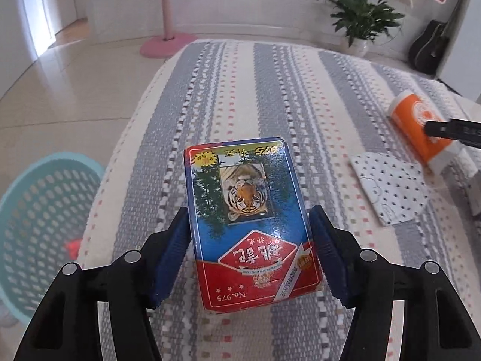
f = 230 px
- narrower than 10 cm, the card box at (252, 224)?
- Yes
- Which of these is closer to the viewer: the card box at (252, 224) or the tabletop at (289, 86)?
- The card box is nearer.
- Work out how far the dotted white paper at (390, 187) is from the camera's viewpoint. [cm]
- Around 21.0 cm.
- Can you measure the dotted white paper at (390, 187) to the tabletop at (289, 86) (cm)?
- Just about 19.3 cm.
